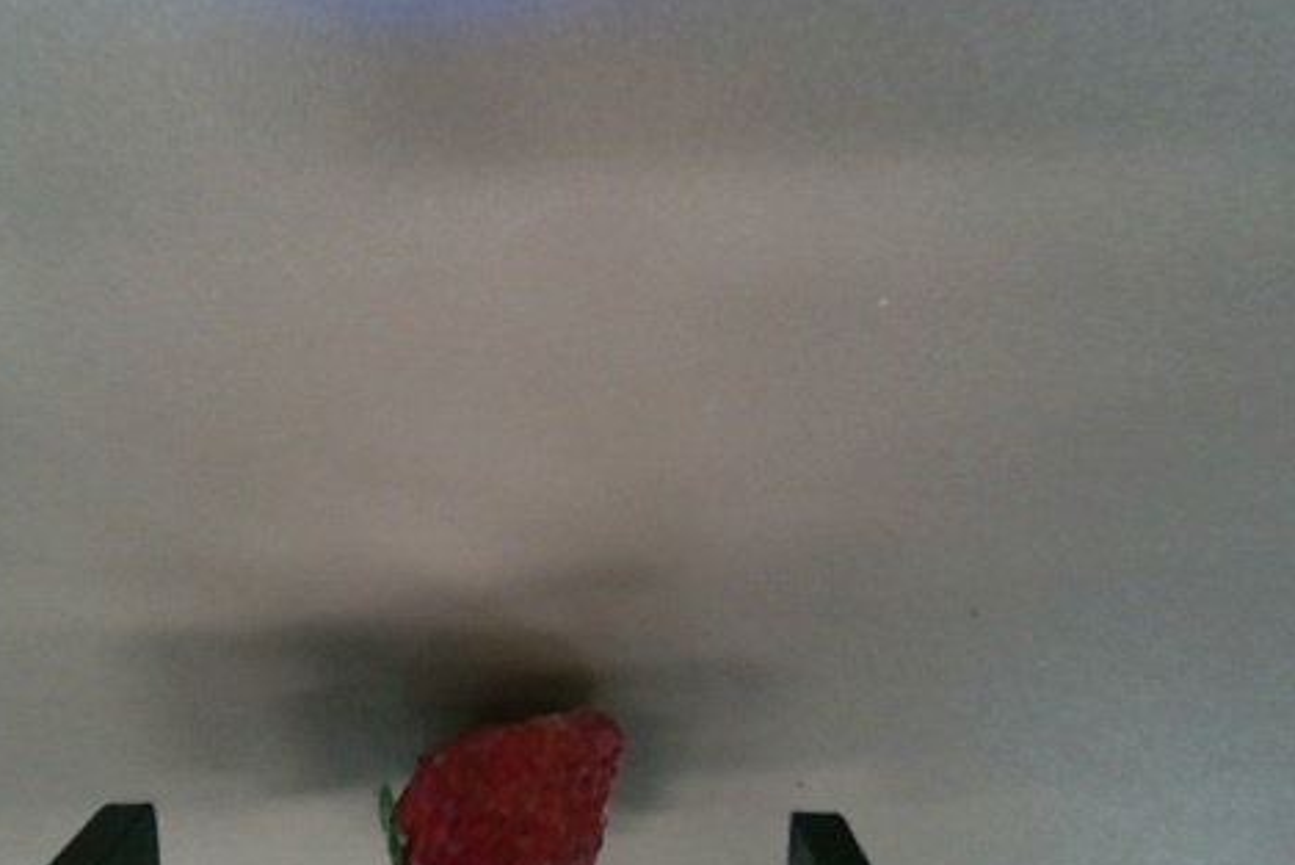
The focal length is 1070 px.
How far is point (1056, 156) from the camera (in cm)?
12.2
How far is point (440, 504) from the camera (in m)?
0.146
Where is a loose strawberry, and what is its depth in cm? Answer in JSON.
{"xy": [506, 819], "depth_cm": 14.8}
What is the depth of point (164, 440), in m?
0.142
